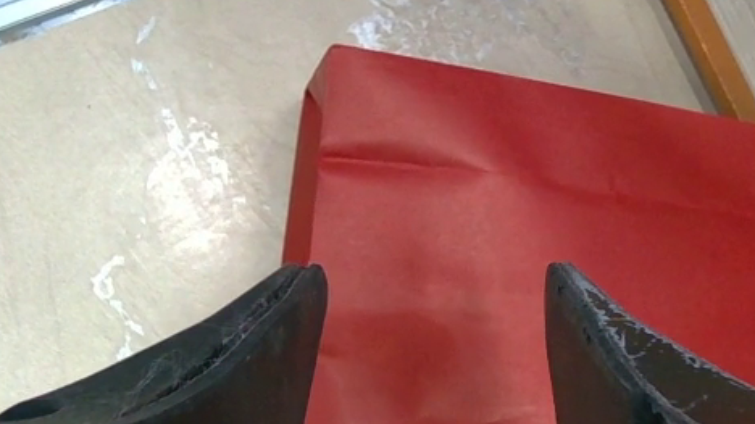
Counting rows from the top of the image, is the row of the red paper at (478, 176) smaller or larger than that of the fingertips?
smaller

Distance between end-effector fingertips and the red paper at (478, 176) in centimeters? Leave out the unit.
10.4

